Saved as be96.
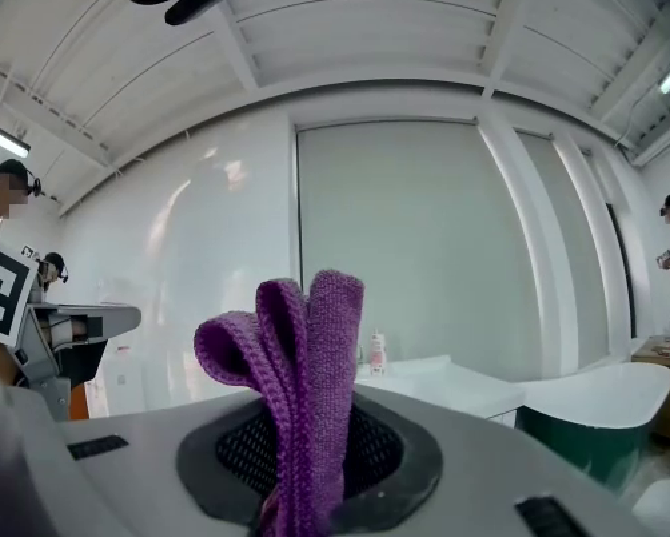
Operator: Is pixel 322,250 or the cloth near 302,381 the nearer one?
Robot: The cloth near 302,381.
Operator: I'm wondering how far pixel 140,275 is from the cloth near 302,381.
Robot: 177.6cm.
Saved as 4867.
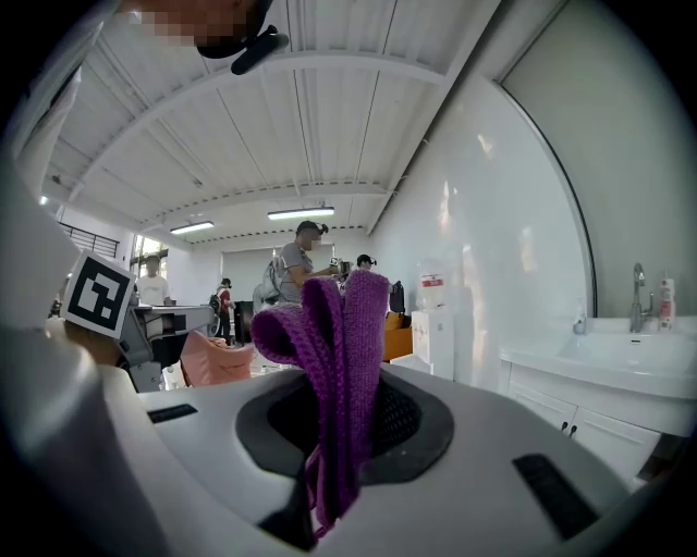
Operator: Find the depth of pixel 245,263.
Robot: 386.1cm.
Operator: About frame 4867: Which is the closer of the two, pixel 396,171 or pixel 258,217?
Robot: Pixel 396,171.
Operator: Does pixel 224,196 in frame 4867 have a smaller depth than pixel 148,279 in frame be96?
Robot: No.
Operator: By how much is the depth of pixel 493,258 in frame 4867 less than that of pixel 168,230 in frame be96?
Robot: 22.7cm.
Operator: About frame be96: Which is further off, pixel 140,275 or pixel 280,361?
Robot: Pixel 140,275.
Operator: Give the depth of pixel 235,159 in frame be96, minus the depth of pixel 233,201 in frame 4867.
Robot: -106.1cm.
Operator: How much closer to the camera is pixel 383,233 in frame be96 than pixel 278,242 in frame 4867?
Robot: 274.2cm.
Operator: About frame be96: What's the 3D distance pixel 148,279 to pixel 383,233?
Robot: 165.8cm.
